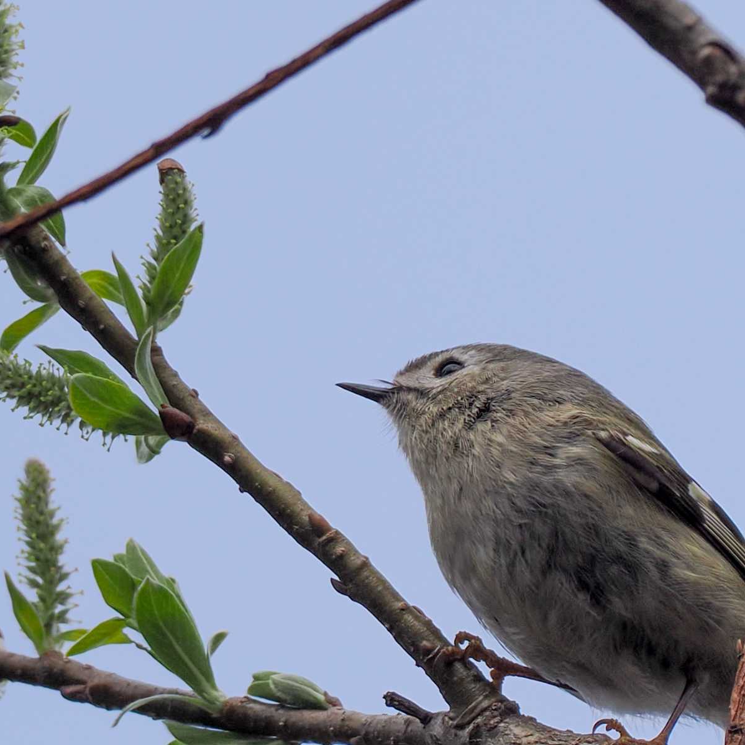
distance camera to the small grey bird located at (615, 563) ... 25 cm.
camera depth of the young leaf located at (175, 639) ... 20 cm.
